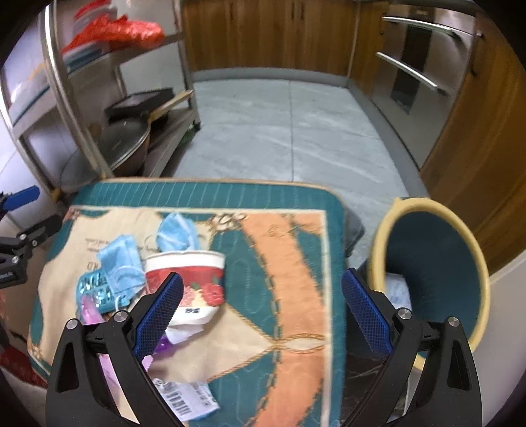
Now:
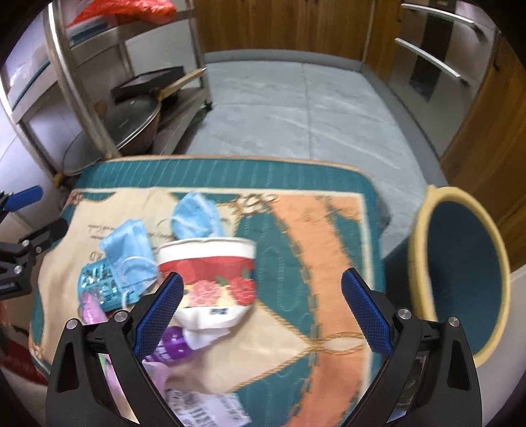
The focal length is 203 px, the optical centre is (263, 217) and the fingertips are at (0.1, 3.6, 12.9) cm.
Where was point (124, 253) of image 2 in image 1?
[117, 263]
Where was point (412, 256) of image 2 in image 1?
[371, 264]
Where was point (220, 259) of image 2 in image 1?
[195, 268]
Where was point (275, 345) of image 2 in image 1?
[242, 343]
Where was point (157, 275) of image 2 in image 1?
[145, 282]
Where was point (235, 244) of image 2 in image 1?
[209, 256]
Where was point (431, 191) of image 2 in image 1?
[396, 202]
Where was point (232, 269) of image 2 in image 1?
[205, 277]
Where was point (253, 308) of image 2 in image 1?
[222, 310]
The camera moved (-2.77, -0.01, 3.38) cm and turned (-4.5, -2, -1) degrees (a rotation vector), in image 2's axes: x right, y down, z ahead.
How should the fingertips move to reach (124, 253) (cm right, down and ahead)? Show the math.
Match in image 1: (117, 263)
Lens distortion: too large to triangulate
Depth ≈ 17.5 cm
Right of the camera ≈ -14.7 cm
Down from the camera ≈ 3.8 cm
Offset = (right, down, depth) - fingertips = (-14.7, 3.8, 17.5) - (0.1, 3.6, 12.9) = (-14.8, 0.2, 4.6) cm
If I closed now, would that point be between the fingertips? no
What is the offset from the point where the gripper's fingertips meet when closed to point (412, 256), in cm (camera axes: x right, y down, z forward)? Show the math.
Match in image 1: (371, 264)
Lens distortion: too large to triangulate
Depth ≈ 16.2 cm
Right of the camera ≈ 15.1 cm
Down from the camera ≈ 4.0 cm
Offset = (right, down, depth) - fingertips = (15.1, 4.0, 16.2) - (0.1, 3.6, 12.9) = (15.0, 0.4, 3.3) cm
If I closed now, would that point be between the fingertips? no
